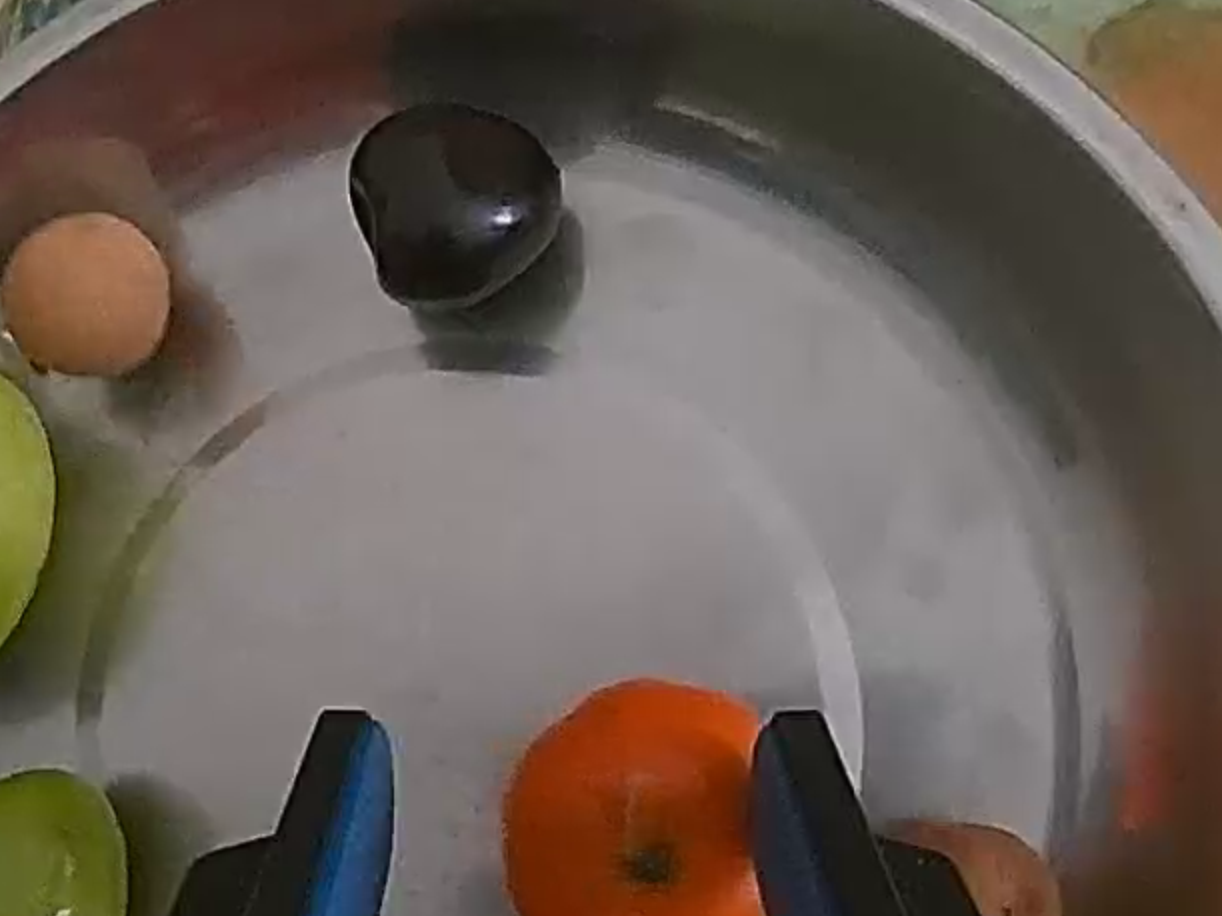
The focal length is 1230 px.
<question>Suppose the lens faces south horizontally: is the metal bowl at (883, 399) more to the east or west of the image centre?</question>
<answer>west</answer>
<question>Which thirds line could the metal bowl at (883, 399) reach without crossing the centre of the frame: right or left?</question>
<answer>right</answer>
